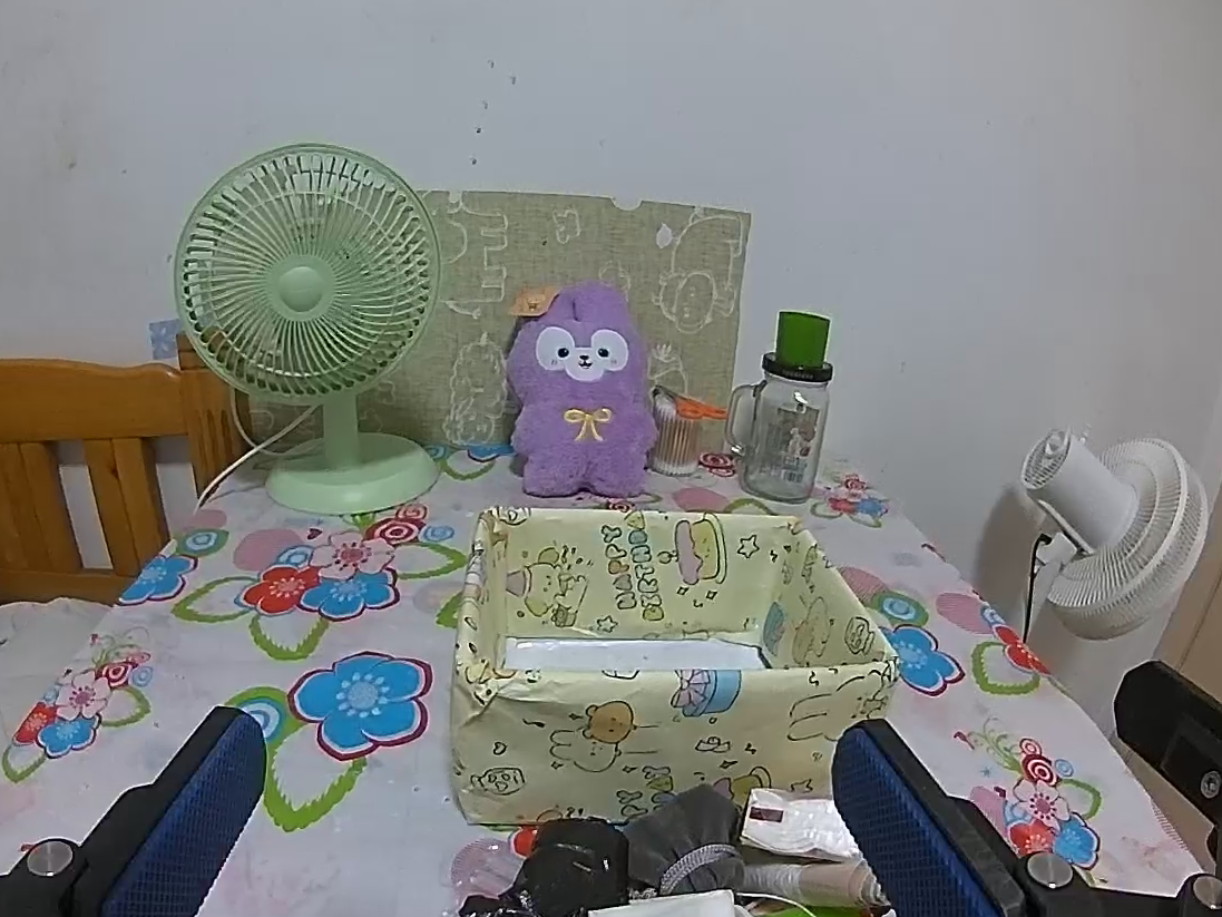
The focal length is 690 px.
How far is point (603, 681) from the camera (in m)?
0.260
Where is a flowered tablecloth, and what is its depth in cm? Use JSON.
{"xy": [339, 699], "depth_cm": 38.3}
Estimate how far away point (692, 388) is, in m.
0.764
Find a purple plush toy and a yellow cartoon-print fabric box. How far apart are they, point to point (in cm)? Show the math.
Purple plush toy: at (580, 392), depth ≈ 63.8 cm
Yellow cartoon-print fabric box: at (673, 643), depth ≈ 42.3 cm
Gap in the image plane ≈ 20.3 cm
Depth gap = 63.8 − 42.3 = 21.5 cm
Distance = √(gap in the image plane² + depth gap²) = √(20.3² + 21.5²) = 29.6 cm
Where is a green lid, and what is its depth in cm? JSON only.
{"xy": [802, 340], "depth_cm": 60.7}
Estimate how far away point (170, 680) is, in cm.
38.0
